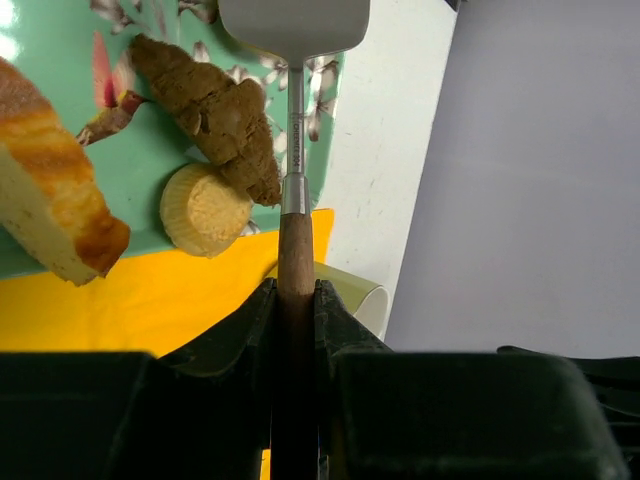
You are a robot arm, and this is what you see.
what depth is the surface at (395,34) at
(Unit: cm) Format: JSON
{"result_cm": 46.0}
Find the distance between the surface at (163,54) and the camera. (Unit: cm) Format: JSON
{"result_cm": 22.2}
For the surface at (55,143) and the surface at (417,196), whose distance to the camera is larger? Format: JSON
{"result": "surface at (417,196)"}
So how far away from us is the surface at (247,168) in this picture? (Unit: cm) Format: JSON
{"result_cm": 24.6}
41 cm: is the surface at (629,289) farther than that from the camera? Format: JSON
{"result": true}
